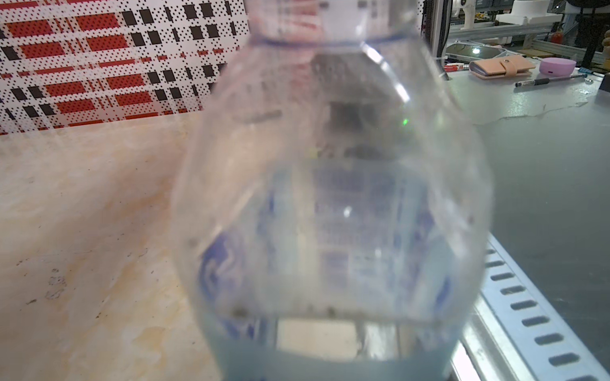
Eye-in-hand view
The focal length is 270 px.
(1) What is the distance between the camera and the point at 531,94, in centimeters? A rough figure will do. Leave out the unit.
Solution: 44
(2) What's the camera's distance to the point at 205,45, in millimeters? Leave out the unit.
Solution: 557
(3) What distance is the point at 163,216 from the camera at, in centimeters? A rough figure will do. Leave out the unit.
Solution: 31
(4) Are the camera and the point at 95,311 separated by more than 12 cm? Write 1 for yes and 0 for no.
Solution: 1
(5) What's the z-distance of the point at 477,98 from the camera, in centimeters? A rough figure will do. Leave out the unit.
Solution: 46
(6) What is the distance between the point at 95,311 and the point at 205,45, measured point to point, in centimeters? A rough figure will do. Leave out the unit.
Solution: 49
